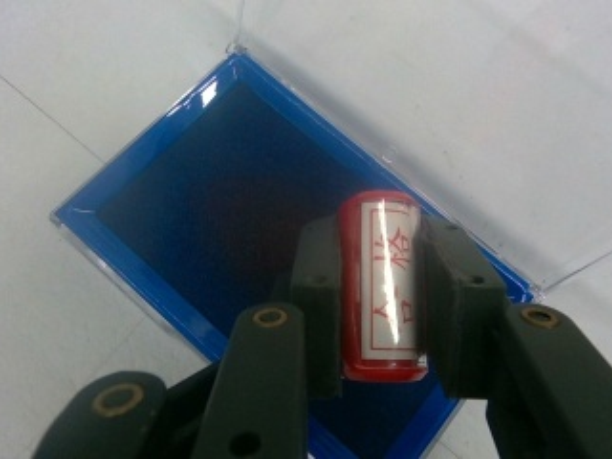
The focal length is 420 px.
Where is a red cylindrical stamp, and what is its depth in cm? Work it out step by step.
Location: (379, 215)
Edge pixels: (379, 191), (385, 381)
Size in pixels = √((385 − 379)² + (381 − 191)²) = 190 px
True size ≈ 4.1 cm
Distance from the camera = focal length × true size ÷ size in pixels = 420 × 4.1 ÷ 190 = 9.1 cm
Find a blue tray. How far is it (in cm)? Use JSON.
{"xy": [241, 167], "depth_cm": 13.9}
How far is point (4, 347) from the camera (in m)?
0.133
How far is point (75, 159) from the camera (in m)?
0.150
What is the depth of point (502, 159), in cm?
16.3
